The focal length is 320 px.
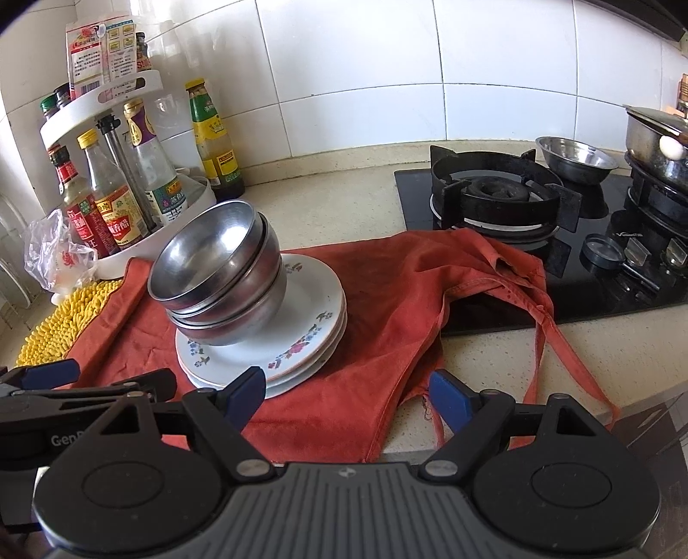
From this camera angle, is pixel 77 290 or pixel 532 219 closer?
pixel 532 219

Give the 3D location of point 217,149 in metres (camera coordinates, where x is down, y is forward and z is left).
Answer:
(-0.289, 0.541, 0.252)

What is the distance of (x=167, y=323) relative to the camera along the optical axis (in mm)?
360

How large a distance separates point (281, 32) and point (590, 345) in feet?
2.260

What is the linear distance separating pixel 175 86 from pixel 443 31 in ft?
1.827

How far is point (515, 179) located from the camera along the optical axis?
0.460m

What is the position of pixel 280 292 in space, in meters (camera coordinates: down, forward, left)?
(-0.005, 0.262, 0.055)

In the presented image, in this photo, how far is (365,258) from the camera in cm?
38.4

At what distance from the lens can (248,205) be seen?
254mm

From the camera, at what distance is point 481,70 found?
1.552 ft

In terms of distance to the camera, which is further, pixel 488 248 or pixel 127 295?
pixel 127 295

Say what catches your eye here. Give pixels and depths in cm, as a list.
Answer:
- black gas hob [602,274]: 29.8 cm
- speckled beige tabletop [336,194]: 54.9 cm

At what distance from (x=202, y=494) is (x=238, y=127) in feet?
2.289

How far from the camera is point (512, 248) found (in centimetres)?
32.4

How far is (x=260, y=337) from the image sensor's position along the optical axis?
28.2 centimetres

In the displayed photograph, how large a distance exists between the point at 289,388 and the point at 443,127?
587mm

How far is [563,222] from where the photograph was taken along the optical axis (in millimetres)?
346

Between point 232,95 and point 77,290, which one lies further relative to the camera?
point 232,95
